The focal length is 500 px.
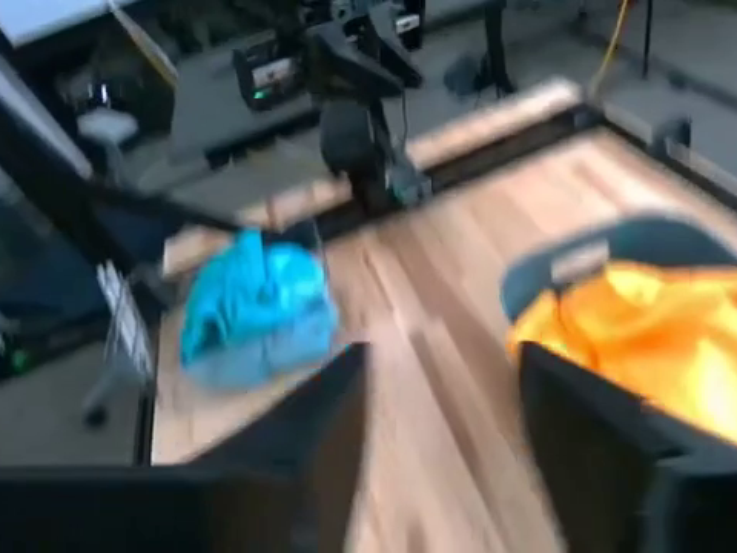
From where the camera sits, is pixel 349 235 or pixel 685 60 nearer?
pixel 349 235

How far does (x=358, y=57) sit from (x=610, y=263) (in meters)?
0.299

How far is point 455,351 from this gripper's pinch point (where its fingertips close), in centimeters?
45.0

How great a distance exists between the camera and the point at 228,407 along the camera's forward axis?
23.22 inches

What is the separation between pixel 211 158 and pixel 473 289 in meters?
0.675

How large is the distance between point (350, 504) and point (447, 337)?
487 mm

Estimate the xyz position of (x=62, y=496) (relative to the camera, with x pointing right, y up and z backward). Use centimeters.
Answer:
(-2.1, -1.5, -3.6)

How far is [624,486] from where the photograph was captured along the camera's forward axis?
64 mm

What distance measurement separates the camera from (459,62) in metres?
3.017

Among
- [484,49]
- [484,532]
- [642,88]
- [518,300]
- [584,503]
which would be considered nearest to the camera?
[584,503]

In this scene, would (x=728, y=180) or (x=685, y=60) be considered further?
(x=685, y=60)

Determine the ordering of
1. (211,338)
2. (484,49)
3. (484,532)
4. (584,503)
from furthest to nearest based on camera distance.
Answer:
(484,49), (211,338), (484,532), (584,503)

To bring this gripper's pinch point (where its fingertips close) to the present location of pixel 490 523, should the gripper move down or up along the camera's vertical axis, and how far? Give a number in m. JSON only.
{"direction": "down", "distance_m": 0.188}

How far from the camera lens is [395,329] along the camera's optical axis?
0.597 m

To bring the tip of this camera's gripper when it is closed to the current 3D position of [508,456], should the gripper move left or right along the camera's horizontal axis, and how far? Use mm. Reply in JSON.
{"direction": "right", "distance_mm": 110}

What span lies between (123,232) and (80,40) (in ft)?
10.092

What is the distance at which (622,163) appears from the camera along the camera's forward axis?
2.240 ft

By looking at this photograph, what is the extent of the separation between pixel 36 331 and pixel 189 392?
1.162 feet

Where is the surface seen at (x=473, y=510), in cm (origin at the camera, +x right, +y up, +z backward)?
(9.1, -20.1, -42.0)

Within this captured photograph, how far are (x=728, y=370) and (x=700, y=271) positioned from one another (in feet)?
0.411

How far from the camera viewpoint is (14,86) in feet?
10.101

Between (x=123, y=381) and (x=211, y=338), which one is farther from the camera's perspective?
(x=123, y=381)

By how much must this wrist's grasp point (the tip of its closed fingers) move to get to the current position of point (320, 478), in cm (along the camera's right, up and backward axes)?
(-2.5, -0.8, 4.2)

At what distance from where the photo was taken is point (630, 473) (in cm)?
6.2

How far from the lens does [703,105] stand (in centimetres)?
215.1

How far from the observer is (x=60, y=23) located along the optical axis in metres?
3.005

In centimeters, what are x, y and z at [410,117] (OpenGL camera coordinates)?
(24.3, 89.7, -279.8)
